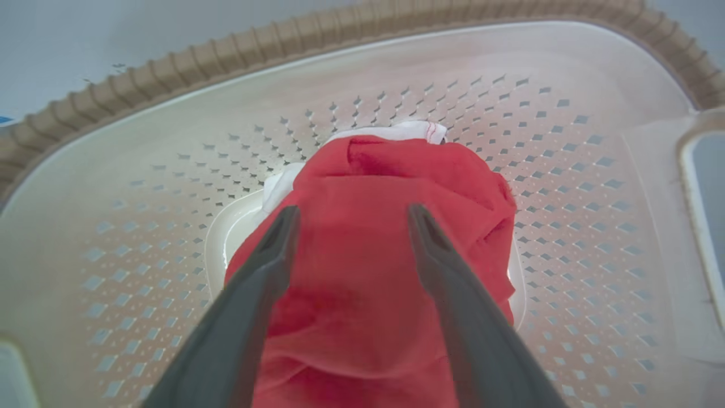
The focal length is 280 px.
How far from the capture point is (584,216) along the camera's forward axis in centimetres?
18.3

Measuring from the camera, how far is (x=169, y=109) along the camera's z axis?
0.350 feet

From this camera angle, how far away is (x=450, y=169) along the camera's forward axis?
0.17 meters

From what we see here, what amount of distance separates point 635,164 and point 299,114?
0.588 ft

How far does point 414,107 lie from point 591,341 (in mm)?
198

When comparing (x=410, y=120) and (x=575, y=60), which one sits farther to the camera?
(x=410, y=120)

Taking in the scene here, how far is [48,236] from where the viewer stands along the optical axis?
104 millimetres

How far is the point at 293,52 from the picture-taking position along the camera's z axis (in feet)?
0.34

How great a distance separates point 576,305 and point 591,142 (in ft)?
0.40

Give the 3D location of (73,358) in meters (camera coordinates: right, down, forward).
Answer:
(-0.123, 0.069, 0.111)

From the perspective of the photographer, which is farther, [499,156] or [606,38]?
[499,156]

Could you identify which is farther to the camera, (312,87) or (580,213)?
(580,213)

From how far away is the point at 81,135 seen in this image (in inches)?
3.87

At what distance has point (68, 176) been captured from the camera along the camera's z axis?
0.10m

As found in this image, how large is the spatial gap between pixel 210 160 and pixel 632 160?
229 mm

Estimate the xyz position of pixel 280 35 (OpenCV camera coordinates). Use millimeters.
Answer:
(-28, -55, 94)

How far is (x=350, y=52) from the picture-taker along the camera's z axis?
108mm
